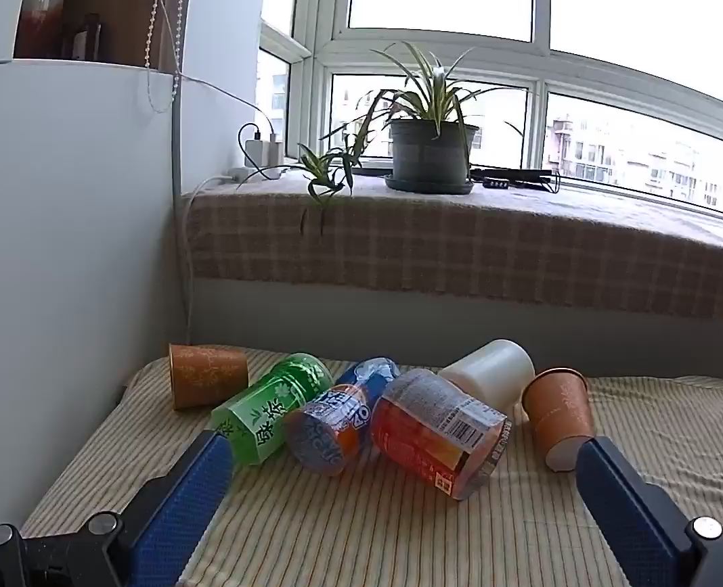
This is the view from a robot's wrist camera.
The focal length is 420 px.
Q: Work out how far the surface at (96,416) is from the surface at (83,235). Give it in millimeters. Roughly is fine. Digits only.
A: 221
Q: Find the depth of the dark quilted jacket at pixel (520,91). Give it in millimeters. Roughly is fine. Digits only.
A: dark quilted jacket not found
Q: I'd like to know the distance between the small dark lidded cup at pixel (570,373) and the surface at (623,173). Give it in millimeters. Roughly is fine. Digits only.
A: not in the image
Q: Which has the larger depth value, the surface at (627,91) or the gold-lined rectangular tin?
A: not visible
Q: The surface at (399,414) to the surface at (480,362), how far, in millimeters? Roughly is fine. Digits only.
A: 112
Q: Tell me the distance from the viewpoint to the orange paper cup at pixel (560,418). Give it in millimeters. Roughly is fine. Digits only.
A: 323
